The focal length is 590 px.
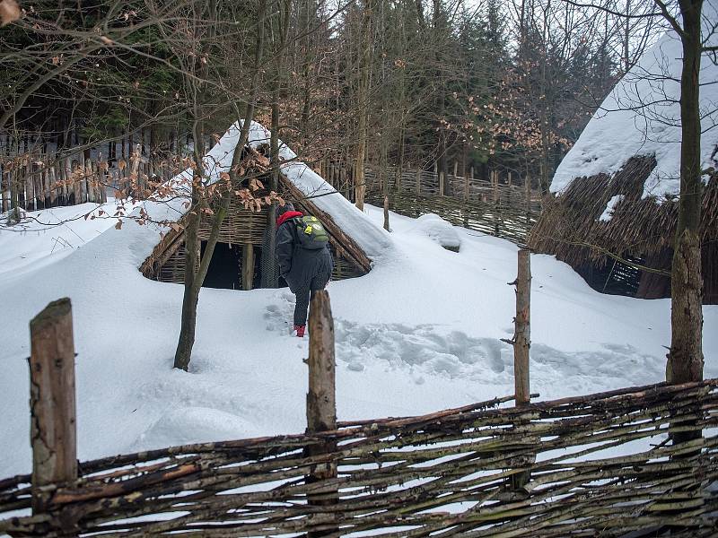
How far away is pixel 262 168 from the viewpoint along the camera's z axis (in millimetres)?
5629

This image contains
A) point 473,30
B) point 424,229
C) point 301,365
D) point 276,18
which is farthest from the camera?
point 473,30

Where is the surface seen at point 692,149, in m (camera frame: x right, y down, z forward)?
(2.27, -0.81, 3.99)

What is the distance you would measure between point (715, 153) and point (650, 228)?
52.0 inches

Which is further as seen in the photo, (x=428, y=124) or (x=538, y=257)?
(x=428, y=124)

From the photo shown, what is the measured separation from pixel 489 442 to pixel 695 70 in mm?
2951

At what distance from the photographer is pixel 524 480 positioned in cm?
305

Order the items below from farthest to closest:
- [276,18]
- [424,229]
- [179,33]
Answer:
[424,229]
[276,18]
[179,33]

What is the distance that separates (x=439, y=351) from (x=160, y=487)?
4.00 m

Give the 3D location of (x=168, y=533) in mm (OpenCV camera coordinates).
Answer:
(-780, 1084, 2398)

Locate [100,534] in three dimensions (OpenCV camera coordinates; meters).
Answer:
(-1.02, 1.05, 2.31)

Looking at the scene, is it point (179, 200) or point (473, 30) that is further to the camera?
point (473, 30)

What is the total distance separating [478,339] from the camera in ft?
20.1

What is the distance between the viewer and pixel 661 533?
3.49m

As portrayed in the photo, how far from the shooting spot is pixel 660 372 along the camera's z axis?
586cm

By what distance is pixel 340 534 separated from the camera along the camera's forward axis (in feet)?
8.67

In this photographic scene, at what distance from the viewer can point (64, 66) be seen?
3855mm

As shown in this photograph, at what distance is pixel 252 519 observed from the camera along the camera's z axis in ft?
8.24

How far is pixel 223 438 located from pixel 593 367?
3.88 metres

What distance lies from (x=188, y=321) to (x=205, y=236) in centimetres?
201

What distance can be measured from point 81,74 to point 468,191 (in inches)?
596

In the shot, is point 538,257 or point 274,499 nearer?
point 274,499

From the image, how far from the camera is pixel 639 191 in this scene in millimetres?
8328
